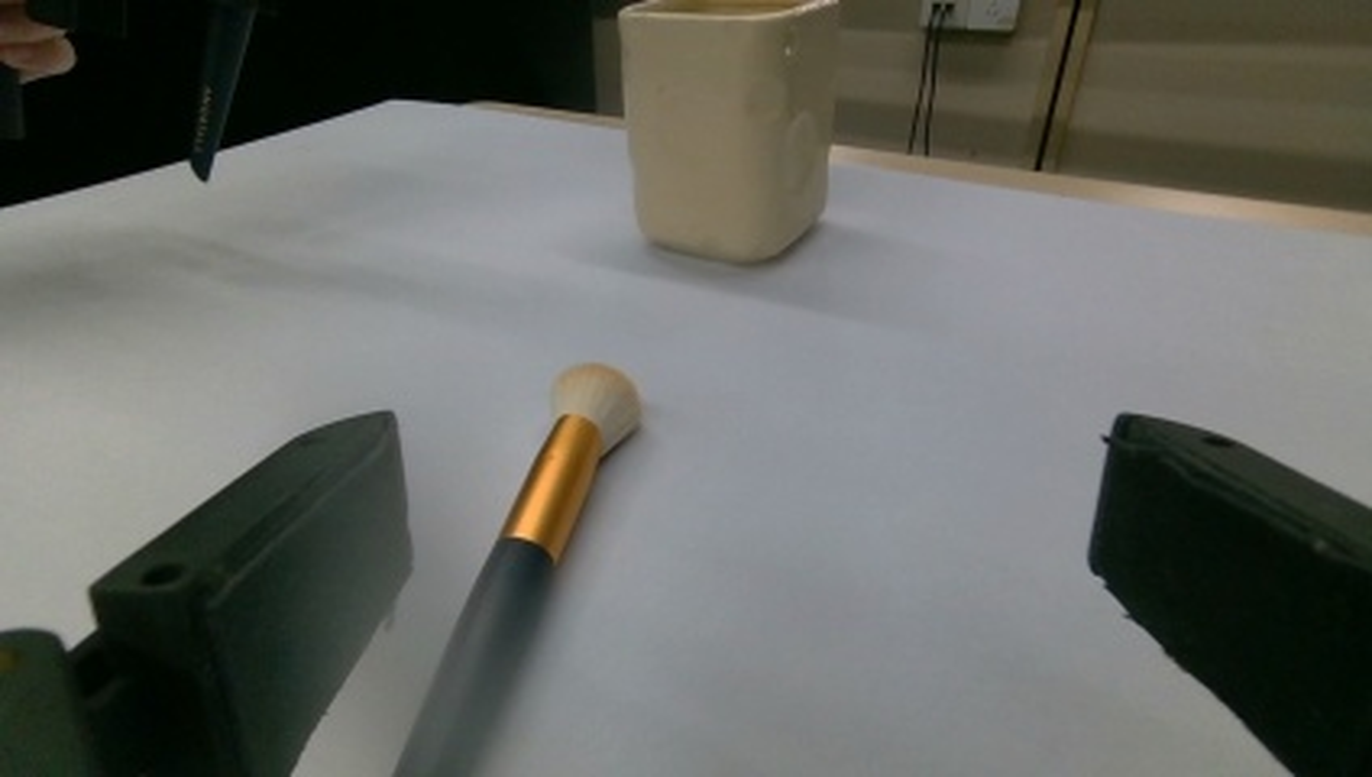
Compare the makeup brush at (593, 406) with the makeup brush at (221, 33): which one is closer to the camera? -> The makeup brush at (593, 406)
